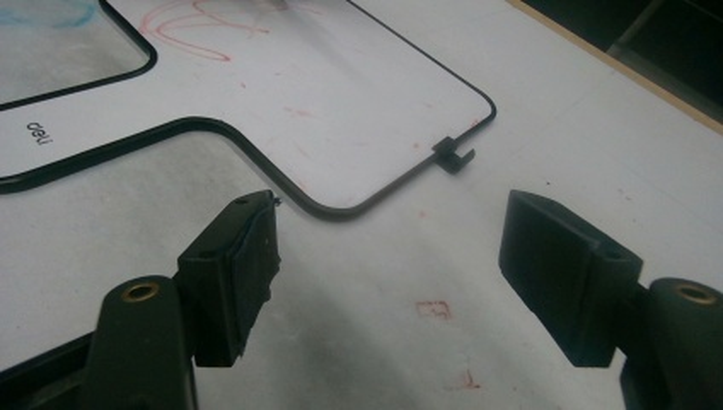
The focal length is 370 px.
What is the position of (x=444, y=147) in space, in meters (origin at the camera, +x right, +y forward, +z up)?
(0.045, 0.197, 0.031)

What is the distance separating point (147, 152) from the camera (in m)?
0.153

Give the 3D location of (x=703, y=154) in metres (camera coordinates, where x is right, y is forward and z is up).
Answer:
(0.268, 0.287, 0.040)

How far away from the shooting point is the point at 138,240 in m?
0.130

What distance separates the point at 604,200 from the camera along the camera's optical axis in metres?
0.217

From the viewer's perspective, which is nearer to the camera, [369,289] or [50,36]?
[369,289]

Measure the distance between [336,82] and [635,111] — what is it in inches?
10.15

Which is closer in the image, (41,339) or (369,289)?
(41,339)

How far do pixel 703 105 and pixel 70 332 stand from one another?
5.752 ft

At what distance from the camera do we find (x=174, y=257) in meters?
0.129

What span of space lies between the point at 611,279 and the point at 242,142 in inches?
5.72

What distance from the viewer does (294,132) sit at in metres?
0.177

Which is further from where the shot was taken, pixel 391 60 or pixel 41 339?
pixel 391 60

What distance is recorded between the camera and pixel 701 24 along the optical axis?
3.880ft

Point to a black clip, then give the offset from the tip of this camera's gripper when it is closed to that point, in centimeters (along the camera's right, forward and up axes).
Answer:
(452, 154), offset (4.0, 8.4, 3.6)

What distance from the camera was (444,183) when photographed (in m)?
0.189

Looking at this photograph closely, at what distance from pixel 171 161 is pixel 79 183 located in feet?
0.107

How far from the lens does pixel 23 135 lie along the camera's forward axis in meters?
0.138
